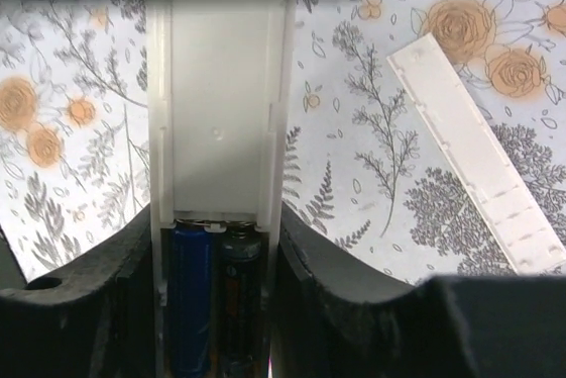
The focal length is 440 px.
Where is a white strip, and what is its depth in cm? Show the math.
Pixel: (521, 228)
Edges: (456, 173), (501, 145)
Size in the image = sqrt((501 - 456)^2 + (173 - 145)^2) = 53 px
Actual size ≈ 2.9 cm
Depth = focal length * actual size / size in the image = 440 * 2.9 / 53 = 24.1 cm
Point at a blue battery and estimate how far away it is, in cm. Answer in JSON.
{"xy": [188, 291], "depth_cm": 10.0}
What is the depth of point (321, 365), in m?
0.06
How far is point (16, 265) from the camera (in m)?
0.32
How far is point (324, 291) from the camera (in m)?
0.07
